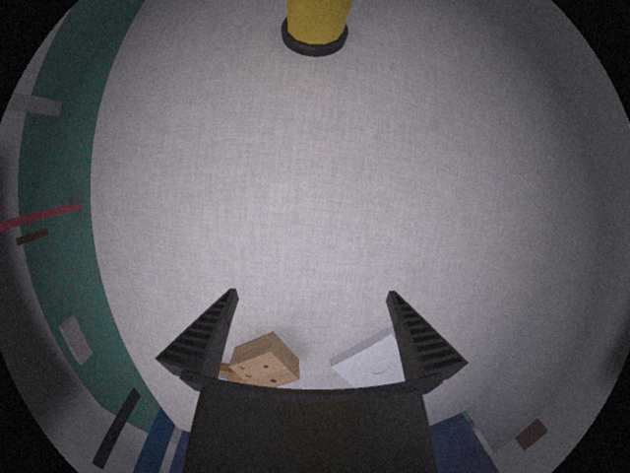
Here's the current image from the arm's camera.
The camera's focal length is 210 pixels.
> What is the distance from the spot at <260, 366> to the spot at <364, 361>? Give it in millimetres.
~170 millimetres
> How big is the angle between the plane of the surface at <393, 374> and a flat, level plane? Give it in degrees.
~0°
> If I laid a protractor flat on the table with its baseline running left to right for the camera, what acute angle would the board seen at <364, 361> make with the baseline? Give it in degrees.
~57°
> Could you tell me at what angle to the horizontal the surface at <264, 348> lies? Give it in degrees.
~89°
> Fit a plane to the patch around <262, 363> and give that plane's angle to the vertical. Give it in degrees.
~88°
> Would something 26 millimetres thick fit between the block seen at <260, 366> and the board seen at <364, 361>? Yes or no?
yes
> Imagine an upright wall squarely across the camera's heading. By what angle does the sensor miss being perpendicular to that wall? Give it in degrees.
~15°
